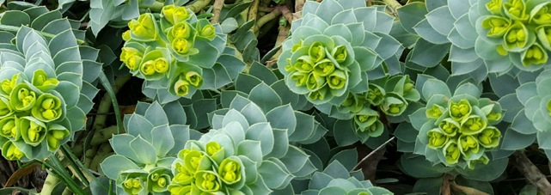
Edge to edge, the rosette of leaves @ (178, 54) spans 9.0 cm.
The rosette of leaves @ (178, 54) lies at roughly 64.8 cm from the camera.
